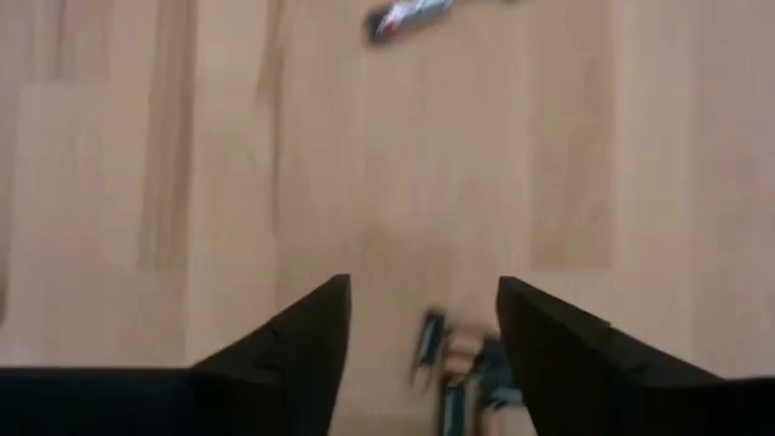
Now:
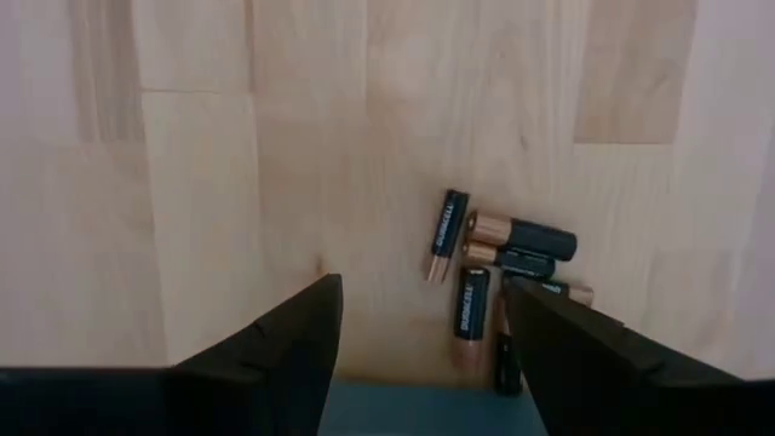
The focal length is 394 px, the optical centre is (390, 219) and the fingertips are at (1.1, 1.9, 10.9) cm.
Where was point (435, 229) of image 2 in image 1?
[418, 342]
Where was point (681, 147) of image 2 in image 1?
[618, 270]
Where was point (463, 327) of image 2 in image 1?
[445, 433]
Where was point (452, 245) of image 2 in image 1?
[433, 357]
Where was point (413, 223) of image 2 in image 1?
[399, 338]
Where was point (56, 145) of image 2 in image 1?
[119, 271]
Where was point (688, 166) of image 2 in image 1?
[627, 286]
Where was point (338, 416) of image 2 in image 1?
out of view
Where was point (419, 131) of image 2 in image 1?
[405, 258]
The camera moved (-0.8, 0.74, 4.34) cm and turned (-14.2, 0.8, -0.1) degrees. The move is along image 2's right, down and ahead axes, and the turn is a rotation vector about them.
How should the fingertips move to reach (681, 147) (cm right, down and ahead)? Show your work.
In image 1: (618, 270)
Lens distortion: small
Without the rotation = (618, 270) rotated by (14.2, -0.8, 0.1) degrees = (610, 172)
Disparity in x = 610 - 681 = -71 px
Pixels from centre = 610 - 390 = 220 px
Depth = (focal length × move right - pixels from centre × move ahead) / disparity = (394 × (-0.8) - 220 × 4.34) / (-71) = (-315.2 - 954.8) / (-71) = -1270 / (-71) = 17.9 cm
Right of the camera ≈ 13.4 cm
Down from the camera ≈ -3.3 cm
From the fingertips = (right, down, depth) - fingertips = (13.4, -3.3, 17.9) - (1.1, 1.9, 10.9) = (12.3, -5.2, 7.0) cm
Would the fingertips close on that exact spot? no
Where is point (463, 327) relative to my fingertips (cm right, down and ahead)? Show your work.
In image 1: (445, 433)
Lens distortion: small
Without the rotation = (445, 433) rotated by (14.2, -0.8, 0.1) degrees = (434, 319)
Disparity in x = 434 - 463 = -29 px
Pixels from centre = 434 - 390 = 44 px
Depth = (focal length × move right - pixels from centre × move ahead) / disparity = (394 × (-0.8) - 44 × 4.34) / (-29) = (-315.2 - 190.96) / (-29) = -506.16 / (-29) = 17.5 cm
Right of the camera = (x - centre x) × depth / focal length = (463 - 390) × 17.5 / 394 = 3.2 cm
Down from the camera = (y - centre y) × depth / focal length = (327 - 219) × 17.5 / 394 = 4.8 cm
From the fingertips = (right, down, depth) - fingertips = (3.2, 4.8, 17.5) - (1.1, 1.9, 10.9) = (2.1, 2.9, 6.6) cm
Would the fingertips close on that exact spot? no
